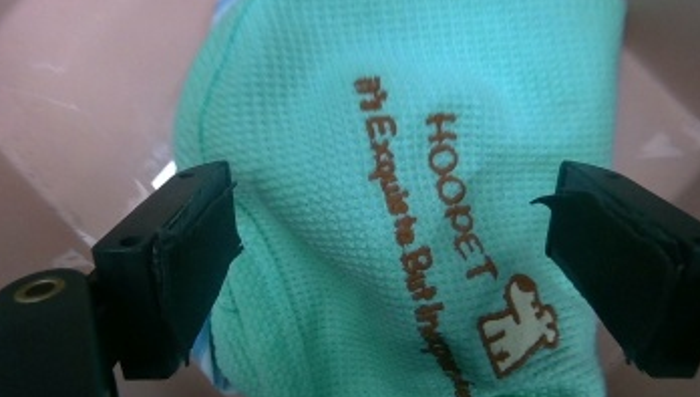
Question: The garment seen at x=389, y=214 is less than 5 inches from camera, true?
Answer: Yes

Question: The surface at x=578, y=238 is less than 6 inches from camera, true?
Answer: Yes

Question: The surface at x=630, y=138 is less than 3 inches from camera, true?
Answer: No

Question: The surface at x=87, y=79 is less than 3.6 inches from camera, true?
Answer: No

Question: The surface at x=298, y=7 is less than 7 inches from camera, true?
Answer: Yes

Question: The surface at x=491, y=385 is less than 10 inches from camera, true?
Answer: Yes

